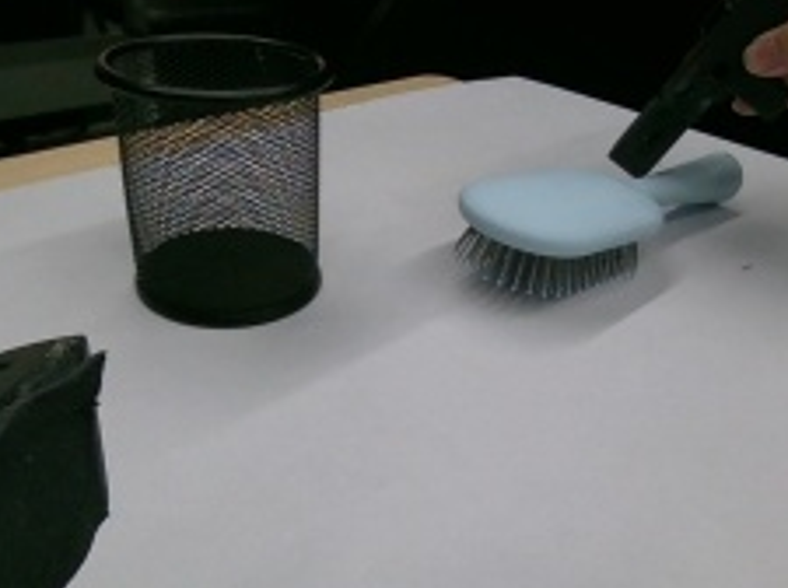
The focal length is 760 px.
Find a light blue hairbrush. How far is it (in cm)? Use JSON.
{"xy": [562, 222], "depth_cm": 34.6}
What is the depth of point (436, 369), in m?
0.31
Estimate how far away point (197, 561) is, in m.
0.22
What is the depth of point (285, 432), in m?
0.27
